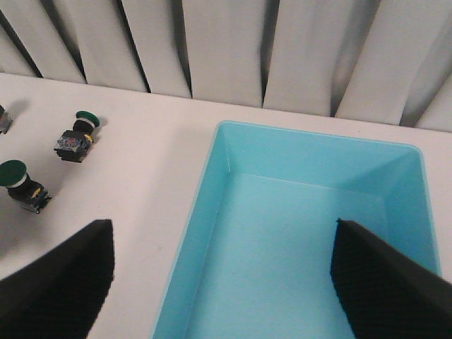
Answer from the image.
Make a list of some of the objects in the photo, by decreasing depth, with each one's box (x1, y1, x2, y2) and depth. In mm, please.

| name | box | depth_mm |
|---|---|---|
| gray curtain | [0, 0, 452, 132] | 456 |
| light blue plastic bin | [153, 122, 439, 339] | 430 |

